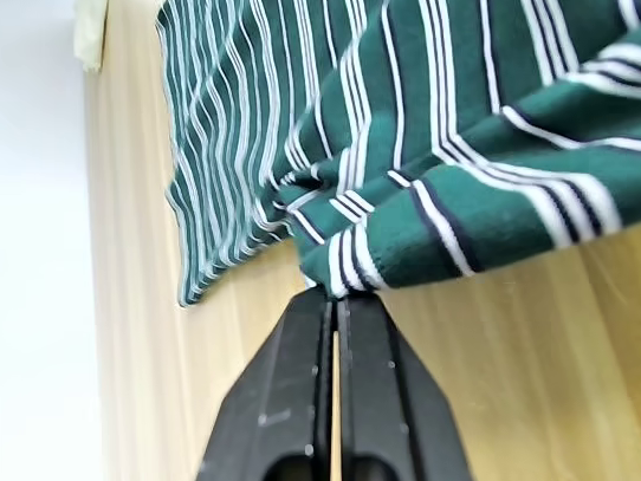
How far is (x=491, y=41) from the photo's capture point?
0.349 feet

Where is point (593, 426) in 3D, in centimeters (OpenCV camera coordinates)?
(7.2, 4.9, 9.1)

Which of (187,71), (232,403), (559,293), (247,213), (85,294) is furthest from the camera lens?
(85,294)

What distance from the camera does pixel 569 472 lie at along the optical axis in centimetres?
9.4

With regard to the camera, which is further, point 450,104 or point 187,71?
point 187,71

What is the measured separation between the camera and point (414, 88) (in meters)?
0.125

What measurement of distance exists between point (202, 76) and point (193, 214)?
0.356 feet

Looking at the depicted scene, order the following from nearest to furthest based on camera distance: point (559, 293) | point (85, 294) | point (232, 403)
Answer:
point (232, 403)
point (559, 293)
point (85, 294)

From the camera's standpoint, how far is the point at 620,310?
8.8 centimetres

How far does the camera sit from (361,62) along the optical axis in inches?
5.53

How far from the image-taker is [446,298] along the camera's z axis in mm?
122

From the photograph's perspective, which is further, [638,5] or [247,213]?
[247,213]

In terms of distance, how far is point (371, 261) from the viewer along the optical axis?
0.081m

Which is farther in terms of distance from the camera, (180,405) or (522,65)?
(180,405)

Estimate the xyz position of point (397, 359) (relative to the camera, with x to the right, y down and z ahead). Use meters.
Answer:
(0.014, 0.022, 0.065)

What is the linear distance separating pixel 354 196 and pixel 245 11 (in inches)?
6.57

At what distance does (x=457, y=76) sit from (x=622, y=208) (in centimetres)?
6.4

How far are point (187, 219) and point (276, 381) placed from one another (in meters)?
0.270

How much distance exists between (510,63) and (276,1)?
0.512 ft

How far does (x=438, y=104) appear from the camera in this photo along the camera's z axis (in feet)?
0.387

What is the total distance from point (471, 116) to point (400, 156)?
2.6 cm

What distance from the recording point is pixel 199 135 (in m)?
0.293

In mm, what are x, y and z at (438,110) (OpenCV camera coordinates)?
(39, -42, 118)
